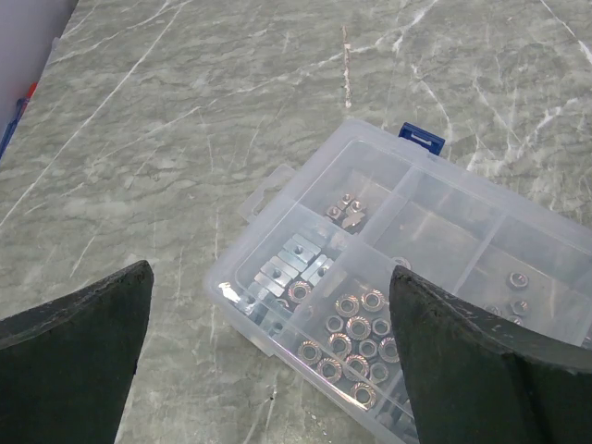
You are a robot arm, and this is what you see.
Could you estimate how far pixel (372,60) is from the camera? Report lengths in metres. About 0.330 m.
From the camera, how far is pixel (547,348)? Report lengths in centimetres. About 7.5 cm.
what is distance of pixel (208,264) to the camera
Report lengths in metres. About 0.249 m.
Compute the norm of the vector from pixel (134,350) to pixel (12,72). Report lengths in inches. About 14.8 in.
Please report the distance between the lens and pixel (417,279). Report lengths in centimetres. About 12.3 cm.
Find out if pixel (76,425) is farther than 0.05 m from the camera Yep.
